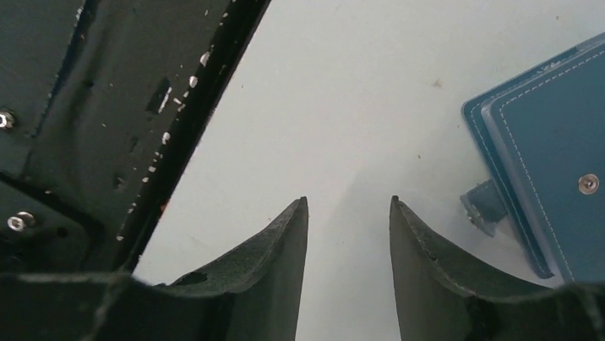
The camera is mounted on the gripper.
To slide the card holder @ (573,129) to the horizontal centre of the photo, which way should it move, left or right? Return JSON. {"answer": "left"}
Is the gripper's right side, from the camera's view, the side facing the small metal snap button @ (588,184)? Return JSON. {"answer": "yes"}
